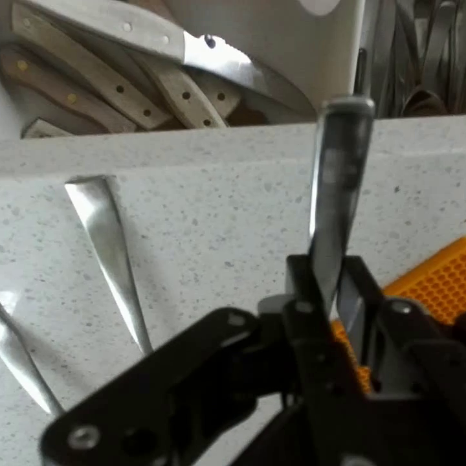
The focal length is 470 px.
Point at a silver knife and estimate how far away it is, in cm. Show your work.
Pixel: (116, 20)
Opposite edges: (168, 59), (180, 27)
Size in pixels = √((180 - 168)² + (59 - 27)²) = 34 px
Actual size ≈ 2.1 cm
Depth = focal length · actual size / size in pixels = 470 · 2.1 / 34 = 29.0 cm
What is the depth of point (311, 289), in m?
0.142
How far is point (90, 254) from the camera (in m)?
0.229
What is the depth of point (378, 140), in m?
0.223
